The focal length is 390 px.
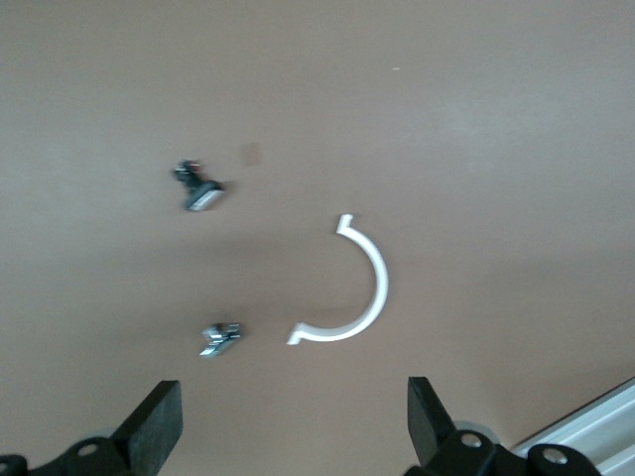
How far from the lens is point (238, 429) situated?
1.879 ft

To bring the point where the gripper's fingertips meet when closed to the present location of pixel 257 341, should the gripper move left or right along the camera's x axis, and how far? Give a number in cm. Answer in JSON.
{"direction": "left", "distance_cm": 8.0}

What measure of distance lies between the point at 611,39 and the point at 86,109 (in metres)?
0.671

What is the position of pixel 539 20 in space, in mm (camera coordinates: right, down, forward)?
(268, -272, 466)

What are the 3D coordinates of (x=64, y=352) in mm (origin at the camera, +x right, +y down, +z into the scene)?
(-379, 163, 565)

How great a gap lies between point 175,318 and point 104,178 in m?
0.217

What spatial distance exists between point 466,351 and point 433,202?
0.707 ft

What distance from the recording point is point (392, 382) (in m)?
0.549

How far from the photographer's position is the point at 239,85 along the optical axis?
494mm

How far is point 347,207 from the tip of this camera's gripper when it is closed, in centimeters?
36.8

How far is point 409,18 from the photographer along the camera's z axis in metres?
0.473

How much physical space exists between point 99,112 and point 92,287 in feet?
0.795

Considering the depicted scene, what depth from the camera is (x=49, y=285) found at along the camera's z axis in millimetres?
549

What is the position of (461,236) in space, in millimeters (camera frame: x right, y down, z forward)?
(188, -8, 512)

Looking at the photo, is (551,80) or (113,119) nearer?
(551,80)

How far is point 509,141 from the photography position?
0.490m

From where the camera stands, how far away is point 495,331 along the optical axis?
531mm

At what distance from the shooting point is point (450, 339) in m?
0.535

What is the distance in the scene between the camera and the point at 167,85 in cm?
49.8

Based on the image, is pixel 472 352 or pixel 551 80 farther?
pixel 472 352

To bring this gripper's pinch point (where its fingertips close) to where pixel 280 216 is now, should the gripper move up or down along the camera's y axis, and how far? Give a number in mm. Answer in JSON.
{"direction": "up", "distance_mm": 97}

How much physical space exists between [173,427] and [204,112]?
0.441m

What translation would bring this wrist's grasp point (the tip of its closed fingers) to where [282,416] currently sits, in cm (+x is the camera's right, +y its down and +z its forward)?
(-4.6, 19.4, 40.2)

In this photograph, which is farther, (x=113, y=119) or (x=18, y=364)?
(x=18, y=364)

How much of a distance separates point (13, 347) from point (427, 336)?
607mm
